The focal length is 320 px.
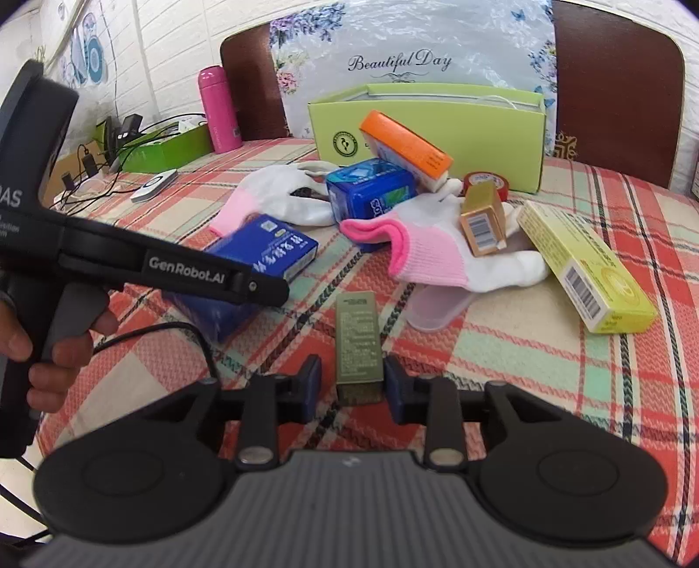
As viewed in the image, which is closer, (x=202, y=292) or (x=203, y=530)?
(x=203, y=530)

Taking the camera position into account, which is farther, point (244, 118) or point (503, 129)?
point (244, 118)

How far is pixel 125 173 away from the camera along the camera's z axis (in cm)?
66.5

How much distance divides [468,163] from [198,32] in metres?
0.72

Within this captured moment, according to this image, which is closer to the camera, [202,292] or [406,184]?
[202,292]

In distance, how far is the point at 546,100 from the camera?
1.118ft

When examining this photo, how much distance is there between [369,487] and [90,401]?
0.23m

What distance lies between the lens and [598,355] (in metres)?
0.15

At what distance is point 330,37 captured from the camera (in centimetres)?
43.0

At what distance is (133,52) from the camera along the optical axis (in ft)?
2.16

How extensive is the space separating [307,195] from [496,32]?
0.36m

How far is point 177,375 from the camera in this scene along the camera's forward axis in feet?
0.59

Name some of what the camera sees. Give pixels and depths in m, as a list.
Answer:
- small olive-green box (359, 345): 0.136 m
- gold box (483, 223): 0.193 m
- blue packet (371, 192): 0.226 m
- yellow box (586, 266): 0.162 m
- orange-ended box (406, 148): 0.200 m

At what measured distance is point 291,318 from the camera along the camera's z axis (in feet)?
0.68

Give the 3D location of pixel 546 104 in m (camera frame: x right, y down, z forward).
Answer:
(0.275, -0.250, 0.344)

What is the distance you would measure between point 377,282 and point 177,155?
1.888 ft

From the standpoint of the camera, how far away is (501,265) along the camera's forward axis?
19.4 cm

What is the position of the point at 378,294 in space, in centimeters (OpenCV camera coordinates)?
(1.8, 0.8, 21.7)
